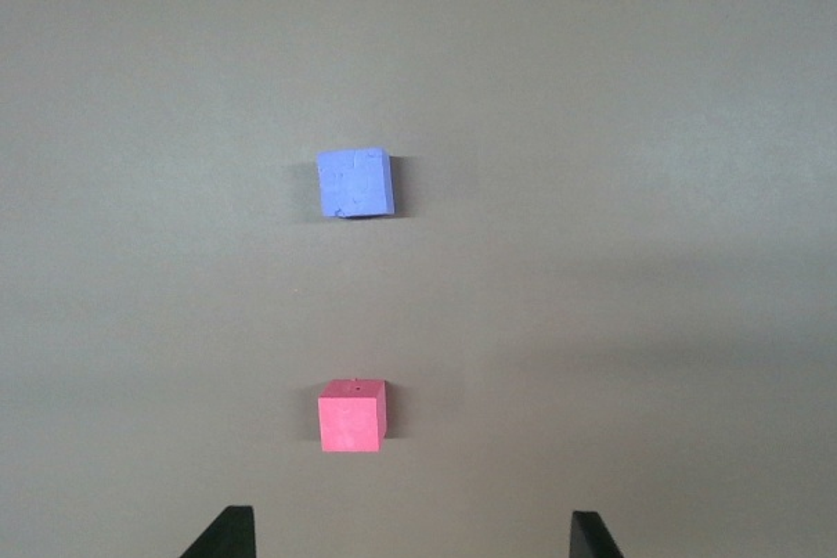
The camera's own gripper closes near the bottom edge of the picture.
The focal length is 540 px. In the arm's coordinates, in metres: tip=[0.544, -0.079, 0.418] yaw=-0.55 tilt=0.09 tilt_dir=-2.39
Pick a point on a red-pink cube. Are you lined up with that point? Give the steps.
Red-pink cube: pixel (352, 416)
Going straight down, the gripper lands at: (447, 326)
Offset right in the image ≈ -0.097 m
Offset up in the image ≈ -0.082 m
Image right, in the arm's axes = (cos(yaw), sin(yaw)) = (cos(-0.55), sin(-0.55)) = (0.853, -0.523)
Image up, in the arm's axes = (-sin(yaw), cos(yaw)) = (0.523, 0.853)
Move = offset right × image right + offset up × image up = -0.097 × (0.853, -0.523) + (-0.082) × (0.523, 0.853) = (-0.126, -0.019) m
Goal = tip + move = (0.544, -0.079) + (-0.126, -0.019) = (0.418, -0.098) m
Distance to move = √((-0.126)² + (-0.019)²) = 0.127 m
Lined up (within 0.02 m)? 0.127 ≥ 0.02, so no
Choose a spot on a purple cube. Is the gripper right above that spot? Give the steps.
Purple cube: pixel (356, 183)
Going straight down, the gripper lands at: (447, 326)
Offset right in the image ≈ -0.079 m
Offset up in the image ≈ 0.145 m
Image right, in the arm's axes = (cos(yaw), sin(yaw)) = (cos(-0.55), sin(-0.55)) = (0.853, -0.523)
Image up, in the arm's axes = (-sin(yaw), cos(yaw)) = (0.523, 0.853)
Move = offset right × image right + offset up × image up = -0.079 × (0.853, -0.523) + 0.145 × (0.523, 0.853) = (0.008, 0.165) m
Goal = tip + move = (0.544, -0.079) + (0.008, 0.165) = (0.552, 0.086) m
Distance to move = √(0.008² + 0.165²) = 0.165 m
Lined up (within 0.02 m)? 0.165 ≥ 0.02, so no
